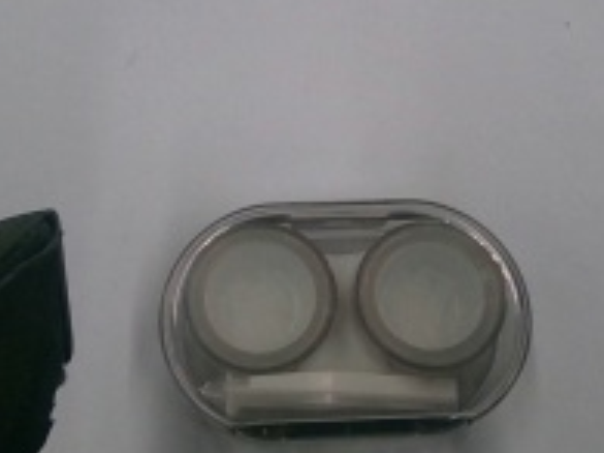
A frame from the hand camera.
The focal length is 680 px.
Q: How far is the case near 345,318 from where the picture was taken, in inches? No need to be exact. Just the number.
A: 5
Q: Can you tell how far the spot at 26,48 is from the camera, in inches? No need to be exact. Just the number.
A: 6
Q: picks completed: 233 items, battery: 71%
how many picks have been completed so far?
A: 233 items have been picked so far.
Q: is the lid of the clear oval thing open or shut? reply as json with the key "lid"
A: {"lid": "shut"}
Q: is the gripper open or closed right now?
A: i can't tell, since there's no clear pair of gripper jaws in view.
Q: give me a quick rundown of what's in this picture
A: a see-through oval case sits on a plain pale surface, with two round grey-rimmed pieces and a pale stick-like piece inside it. something dark green pokes in at the left edge. the photo is a bit blurry and dim.
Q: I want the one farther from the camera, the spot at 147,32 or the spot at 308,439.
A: spot at 147,32
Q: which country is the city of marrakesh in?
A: morocco
